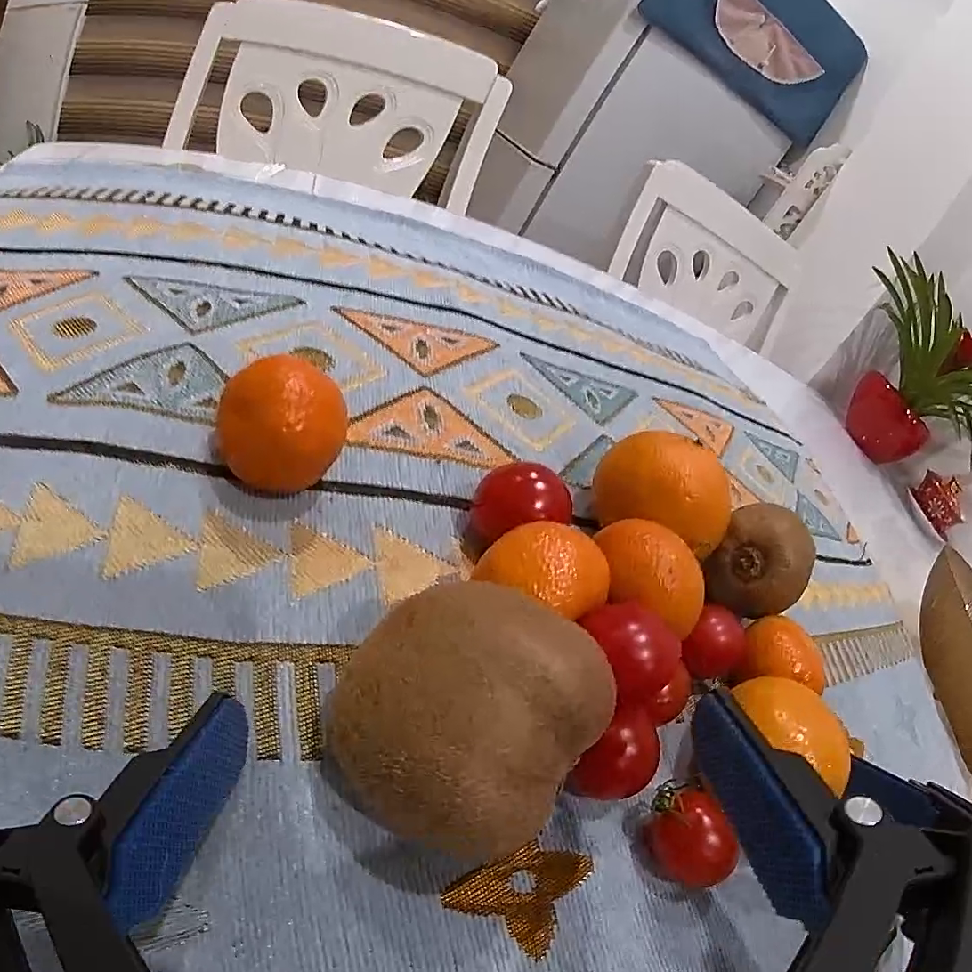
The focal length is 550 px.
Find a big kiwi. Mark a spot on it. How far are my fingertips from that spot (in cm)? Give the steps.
Where the fingertips would meet: at (465, 687), depth ≈ 13.1 cm
Big kiwi: at (466, 730), depth ≈ 9.6 cm
Ahead = object depth − fingertip depth = 9.6 − 13.1 = -3.5 cm
Right of the fingertips ≈ 0.0 cm
Down from the fingertips ≈ -0.1 cm
Straight-line distance = √(ahead² + right² + down²) = √((-3.5)² + 0.0² + (-0.1)²) = 3.5 cm
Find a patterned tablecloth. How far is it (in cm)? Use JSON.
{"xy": [21, 596], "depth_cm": 10.4}
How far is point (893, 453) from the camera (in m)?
0.675
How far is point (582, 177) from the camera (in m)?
0.950
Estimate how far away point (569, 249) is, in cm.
108.6
